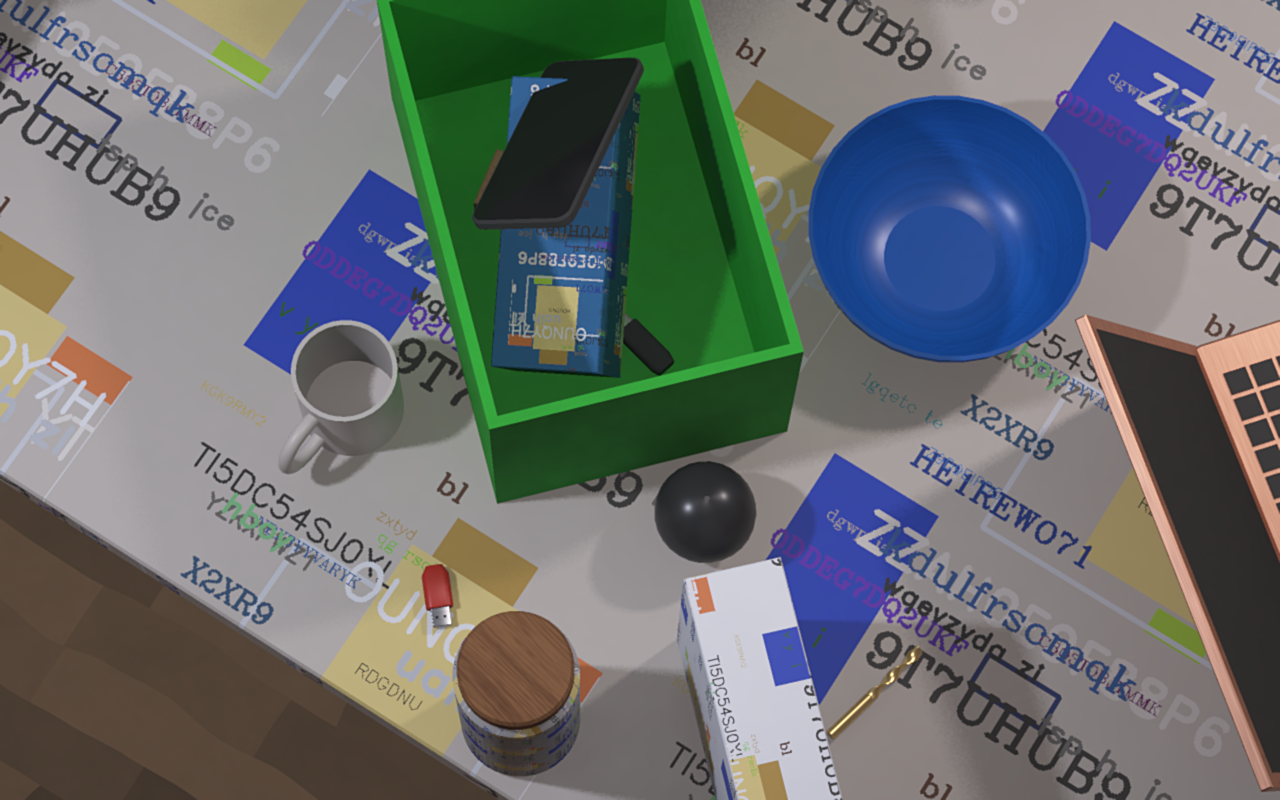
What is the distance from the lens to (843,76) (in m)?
2.17

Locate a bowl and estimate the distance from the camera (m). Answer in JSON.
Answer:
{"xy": [949, 228], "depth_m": 2.135}

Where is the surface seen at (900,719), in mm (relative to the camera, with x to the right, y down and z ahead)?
(169, 208, 2036)

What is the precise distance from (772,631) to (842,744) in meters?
0.17

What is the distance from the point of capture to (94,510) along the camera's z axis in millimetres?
2070

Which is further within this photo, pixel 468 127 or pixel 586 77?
pixel 468 127

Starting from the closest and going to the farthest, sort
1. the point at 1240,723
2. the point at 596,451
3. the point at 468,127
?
the point at 1240,723
the point at 596,451
the point at 468,127

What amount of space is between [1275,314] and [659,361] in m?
0.42

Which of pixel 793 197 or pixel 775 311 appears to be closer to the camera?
pixel 775 311

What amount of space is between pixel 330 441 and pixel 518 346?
14.3cm

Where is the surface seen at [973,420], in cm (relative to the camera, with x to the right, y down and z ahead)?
(22.4, 1.4, 209.8)

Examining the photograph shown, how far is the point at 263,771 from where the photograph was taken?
2.64 metres

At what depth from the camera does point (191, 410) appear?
209.2 centimetres

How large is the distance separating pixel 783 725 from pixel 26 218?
650mm

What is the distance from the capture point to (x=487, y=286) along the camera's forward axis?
211.8 centimetres

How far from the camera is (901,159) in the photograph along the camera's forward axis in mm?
2130

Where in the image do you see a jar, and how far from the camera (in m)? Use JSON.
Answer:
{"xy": [518, 693], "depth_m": 1.881}

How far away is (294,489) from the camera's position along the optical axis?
2.08 m

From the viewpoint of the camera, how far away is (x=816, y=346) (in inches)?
83.16
